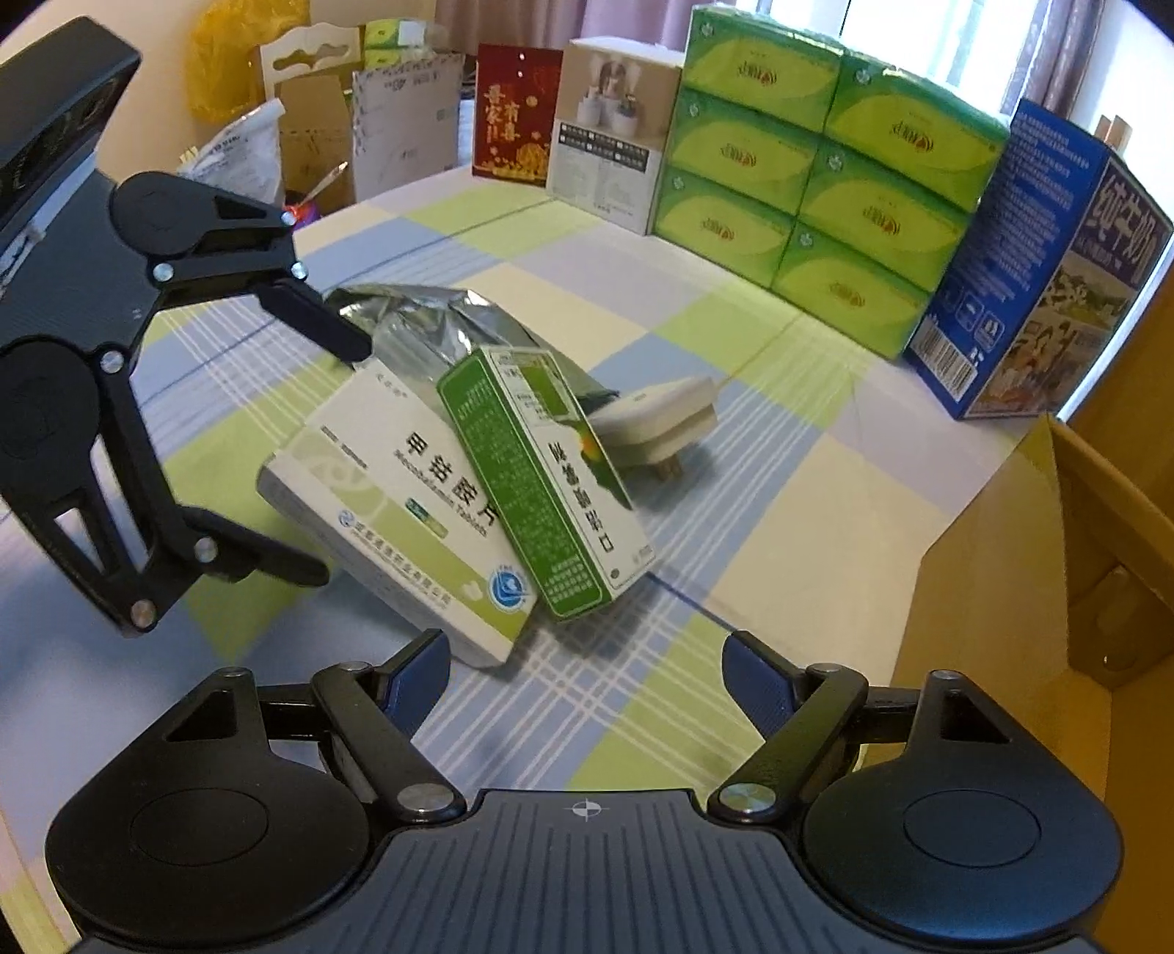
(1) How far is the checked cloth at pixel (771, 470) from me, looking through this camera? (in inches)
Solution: about 12.7 in
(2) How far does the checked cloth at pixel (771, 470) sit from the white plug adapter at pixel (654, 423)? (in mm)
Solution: about 106 mm
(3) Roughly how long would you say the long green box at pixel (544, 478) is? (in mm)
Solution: about 113 mm
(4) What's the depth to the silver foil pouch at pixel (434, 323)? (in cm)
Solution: about 30.1 cm
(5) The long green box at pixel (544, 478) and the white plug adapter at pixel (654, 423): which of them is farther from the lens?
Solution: the white plug adapter
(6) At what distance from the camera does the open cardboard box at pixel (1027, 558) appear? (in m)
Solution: about 0.161 m
